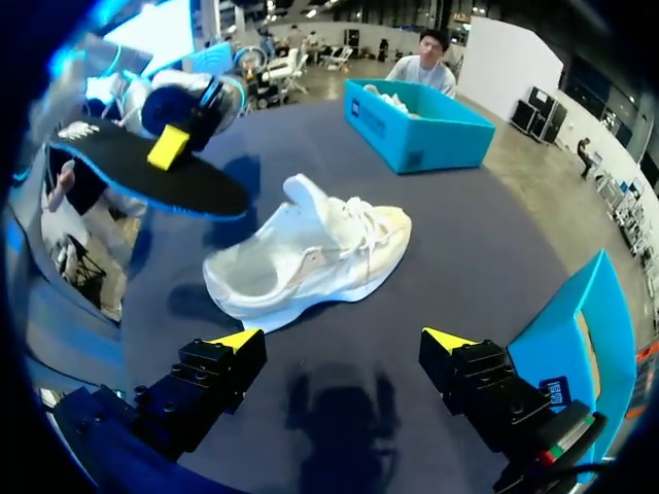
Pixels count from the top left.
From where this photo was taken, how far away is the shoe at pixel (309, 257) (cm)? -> Roughly 20.0 centimetres
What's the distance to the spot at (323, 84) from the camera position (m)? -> Roughly 3.422 metres
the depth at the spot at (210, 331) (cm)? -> Roughly 25.4 centimetres
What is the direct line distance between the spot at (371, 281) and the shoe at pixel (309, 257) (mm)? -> Roughly 111 millimetres
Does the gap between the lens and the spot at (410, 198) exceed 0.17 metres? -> Yes
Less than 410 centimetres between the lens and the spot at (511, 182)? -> Yes
